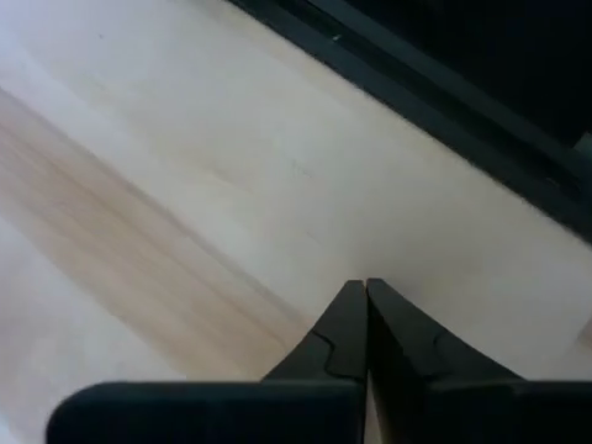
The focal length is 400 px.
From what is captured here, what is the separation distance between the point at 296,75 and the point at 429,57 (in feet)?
0.12

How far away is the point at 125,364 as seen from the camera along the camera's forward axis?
0.351 feet

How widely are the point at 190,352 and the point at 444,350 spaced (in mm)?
67

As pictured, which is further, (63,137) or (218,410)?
(63,137)

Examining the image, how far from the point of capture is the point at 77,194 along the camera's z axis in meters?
0.12

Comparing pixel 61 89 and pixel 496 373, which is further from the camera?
pixel 61 89

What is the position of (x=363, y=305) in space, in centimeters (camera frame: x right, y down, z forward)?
(1.5, 1.8, 8.7)

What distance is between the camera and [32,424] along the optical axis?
108 millimetres

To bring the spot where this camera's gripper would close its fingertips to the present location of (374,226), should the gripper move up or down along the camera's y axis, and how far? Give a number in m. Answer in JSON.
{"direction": "up", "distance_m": 0.019}

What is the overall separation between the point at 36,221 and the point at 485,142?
126mm

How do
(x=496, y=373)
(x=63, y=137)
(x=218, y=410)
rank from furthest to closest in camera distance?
(x=63, y=137), (x=496, y=373), (x=218, y=410)

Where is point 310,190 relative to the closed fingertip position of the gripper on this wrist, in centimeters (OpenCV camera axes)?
(-1.5, -2.9, 0.1)

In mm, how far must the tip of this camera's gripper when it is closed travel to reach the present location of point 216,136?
60

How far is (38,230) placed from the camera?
11.6 cm

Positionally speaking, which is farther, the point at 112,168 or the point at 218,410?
the point at 112,168

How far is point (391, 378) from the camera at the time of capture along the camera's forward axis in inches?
2.95

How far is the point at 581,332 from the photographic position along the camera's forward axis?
0.315ft

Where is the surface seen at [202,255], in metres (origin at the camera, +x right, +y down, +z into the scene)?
(-0.025, 0.009, 0.110)

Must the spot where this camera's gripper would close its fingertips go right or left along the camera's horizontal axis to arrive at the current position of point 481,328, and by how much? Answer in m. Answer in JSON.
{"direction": "right", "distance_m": 0.029}

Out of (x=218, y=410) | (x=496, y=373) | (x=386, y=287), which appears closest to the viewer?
(x=218, y=410)

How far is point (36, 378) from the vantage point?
0.360 ft

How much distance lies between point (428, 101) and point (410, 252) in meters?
0.04

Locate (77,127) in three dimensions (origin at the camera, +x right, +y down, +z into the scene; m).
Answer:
(-0.062, -0.027, 0.119)

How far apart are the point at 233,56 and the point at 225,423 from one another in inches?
4.12

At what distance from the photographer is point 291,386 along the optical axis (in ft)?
0.12

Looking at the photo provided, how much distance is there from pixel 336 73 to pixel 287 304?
0.215ft

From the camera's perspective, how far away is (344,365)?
2.41 inches
